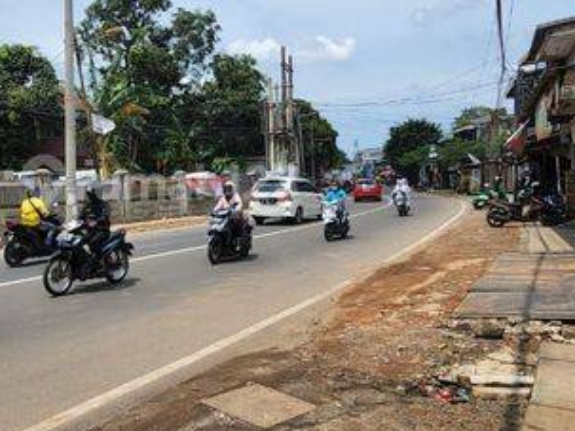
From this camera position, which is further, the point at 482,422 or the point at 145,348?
the point at 145,348

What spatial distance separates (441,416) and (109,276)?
704cm

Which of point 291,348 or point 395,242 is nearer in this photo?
point 291,348

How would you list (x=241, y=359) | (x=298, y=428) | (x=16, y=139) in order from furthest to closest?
(x=16, y=139) > (x=241, y=359) > (x=298, y=428)

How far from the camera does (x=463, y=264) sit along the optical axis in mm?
13295

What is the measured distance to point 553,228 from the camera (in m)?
21.6

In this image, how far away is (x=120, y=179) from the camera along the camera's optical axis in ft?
99.4

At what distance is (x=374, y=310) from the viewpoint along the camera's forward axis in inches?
353

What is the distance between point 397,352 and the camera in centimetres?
677

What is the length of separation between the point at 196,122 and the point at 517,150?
2383 cm

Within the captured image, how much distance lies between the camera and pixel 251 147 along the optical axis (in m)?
59.4

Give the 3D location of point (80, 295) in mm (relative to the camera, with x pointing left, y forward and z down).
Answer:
(2774, 10270, 1076)

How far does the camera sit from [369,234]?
21.3 meters

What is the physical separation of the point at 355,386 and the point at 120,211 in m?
25.5

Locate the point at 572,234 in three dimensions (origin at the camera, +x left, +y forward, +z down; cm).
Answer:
(-635, 1918, 40)

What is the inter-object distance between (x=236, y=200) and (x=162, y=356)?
7.85 meters

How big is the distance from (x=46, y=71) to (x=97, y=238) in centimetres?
3624

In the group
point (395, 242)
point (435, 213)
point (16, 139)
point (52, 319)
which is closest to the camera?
point (52, 319)

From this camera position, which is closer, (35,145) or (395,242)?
(395,242)

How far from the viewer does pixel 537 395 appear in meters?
5.39

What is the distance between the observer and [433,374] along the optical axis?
237 inches

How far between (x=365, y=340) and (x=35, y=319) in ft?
11.9

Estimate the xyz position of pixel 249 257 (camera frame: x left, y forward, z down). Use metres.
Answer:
(0.77, 15.28, 0.80)
